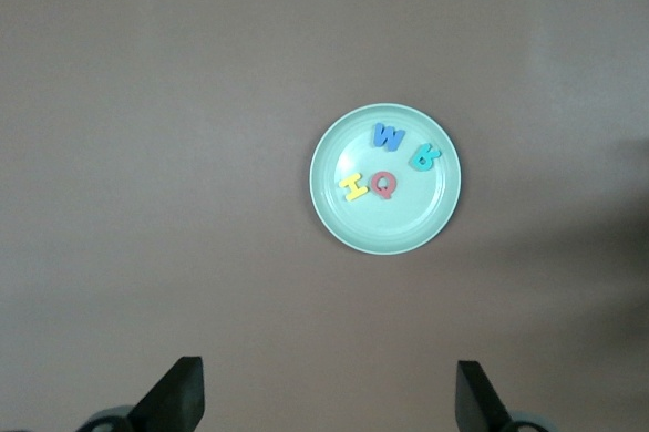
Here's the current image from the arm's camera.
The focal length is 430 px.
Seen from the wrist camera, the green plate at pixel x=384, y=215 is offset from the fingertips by 4.7 centimeters to the right.
